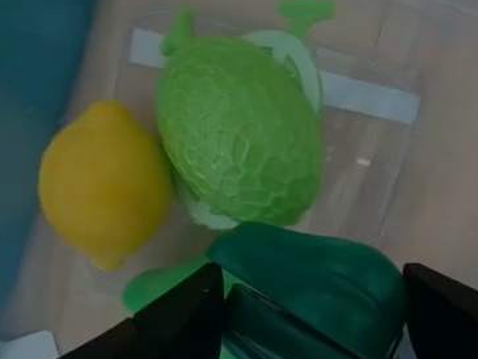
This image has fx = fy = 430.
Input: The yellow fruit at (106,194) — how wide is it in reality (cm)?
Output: 4.3 cm.
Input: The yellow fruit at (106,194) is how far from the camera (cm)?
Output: 13.3 cm.
